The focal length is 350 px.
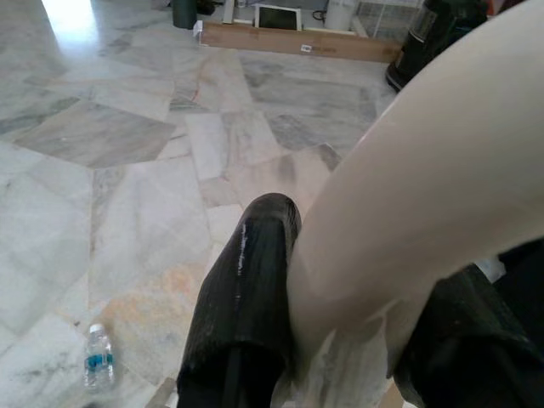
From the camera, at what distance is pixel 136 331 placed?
2.383ft

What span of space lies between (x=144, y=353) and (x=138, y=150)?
63.5cm

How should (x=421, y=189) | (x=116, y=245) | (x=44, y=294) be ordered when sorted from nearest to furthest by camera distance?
(x=421, y=189) → (x=44, y=294) → (x=116, y=245)

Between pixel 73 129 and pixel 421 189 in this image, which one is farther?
pixel 73 129

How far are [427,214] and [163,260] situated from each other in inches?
33.68

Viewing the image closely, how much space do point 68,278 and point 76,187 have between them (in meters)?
0.289

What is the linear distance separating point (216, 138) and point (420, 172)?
1152mm

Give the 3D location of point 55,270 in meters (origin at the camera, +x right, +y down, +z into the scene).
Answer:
(-0.512, 0.168, 0.799)

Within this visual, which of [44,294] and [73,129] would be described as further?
[73,129]

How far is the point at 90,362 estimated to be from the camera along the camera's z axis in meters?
0.634

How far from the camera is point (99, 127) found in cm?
113.9

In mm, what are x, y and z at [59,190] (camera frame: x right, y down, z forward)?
(-596, -22, 951)

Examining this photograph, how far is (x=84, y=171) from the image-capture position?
3.303ft

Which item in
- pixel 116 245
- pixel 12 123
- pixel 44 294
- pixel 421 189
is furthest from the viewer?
pixel 12 123

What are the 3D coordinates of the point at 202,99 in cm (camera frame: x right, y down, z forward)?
(-27.5, -37.7, 131.6)

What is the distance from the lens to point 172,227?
0.914 meters

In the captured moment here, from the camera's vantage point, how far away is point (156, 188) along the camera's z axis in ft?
3.263

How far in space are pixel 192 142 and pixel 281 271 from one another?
113.3cm

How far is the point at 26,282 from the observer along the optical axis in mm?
774

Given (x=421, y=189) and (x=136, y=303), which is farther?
(x=136, y=303)

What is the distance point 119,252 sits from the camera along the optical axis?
33.42 inches

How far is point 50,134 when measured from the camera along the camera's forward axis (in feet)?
3.579
